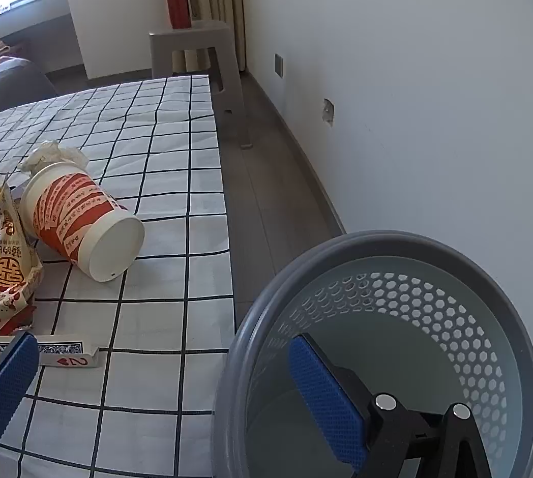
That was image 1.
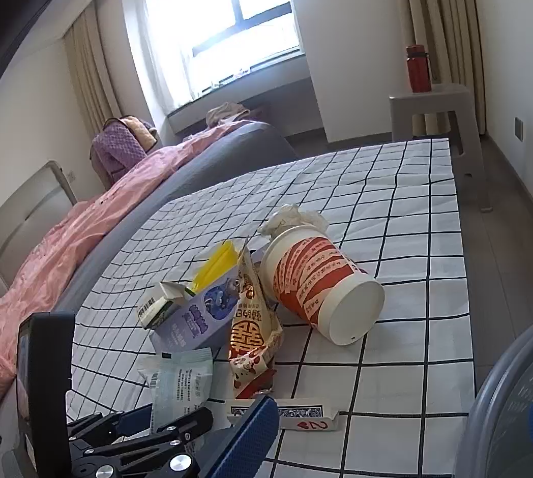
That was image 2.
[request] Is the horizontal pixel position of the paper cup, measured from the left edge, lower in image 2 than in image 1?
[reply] no
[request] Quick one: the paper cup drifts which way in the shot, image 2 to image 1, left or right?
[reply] left
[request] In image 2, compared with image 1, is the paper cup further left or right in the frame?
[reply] right
